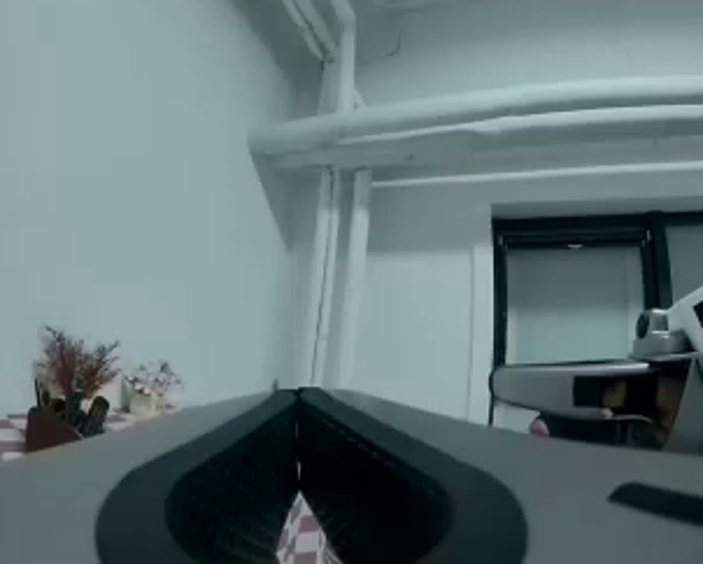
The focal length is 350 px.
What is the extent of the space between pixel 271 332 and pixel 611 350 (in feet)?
6.04

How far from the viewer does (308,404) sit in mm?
104

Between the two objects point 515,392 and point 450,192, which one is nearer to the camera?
point 515,392

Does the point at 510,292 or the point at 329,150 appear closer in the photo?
the point at 329,150

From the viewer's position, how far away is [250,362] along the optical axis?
176.3 centimetres

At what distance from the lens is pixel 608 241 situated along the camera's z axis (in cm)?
173.5

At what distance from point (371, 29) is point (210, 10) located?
1.06 meters

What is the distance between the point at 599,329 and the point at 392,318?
113.0 cm

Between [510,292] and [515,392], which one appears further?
[510,292]

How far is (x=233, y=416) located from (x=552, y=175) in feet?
6.43

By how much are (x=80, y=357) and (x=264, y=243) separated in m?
1.11

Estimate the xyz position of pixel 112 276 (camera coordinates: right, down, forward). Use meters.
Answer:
(-0.771, 0.002, 0.991)

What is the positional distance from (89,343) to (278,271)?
1.14 meters

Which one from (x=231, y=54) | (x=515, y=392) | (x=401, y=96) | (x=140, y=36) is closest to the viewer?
(x=515, y=392)

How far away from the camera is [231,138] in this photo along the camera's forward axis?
148.9 centimetres

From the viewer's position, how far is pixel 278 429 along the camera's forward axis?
10.0 centimetres

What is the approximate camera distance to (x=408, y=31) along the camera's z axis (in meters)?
1.81

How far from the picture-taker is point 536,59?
1.60 m

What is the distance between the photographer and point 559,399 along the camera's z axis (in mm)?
200

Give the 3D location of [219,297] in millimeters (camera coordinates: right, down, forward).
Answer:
(-583, 78, 1507)

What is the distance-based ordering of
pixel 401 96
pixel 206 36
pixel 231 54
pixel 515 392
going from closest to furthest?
pixel 515 392, pixel 206 36, pixel 231 54, pixel 401 96

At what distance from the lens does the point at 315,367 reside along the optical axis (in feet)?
5.53

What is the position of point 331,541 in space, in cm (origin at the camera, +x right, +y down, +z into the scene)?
(-0.4, 8.0, 9.8)
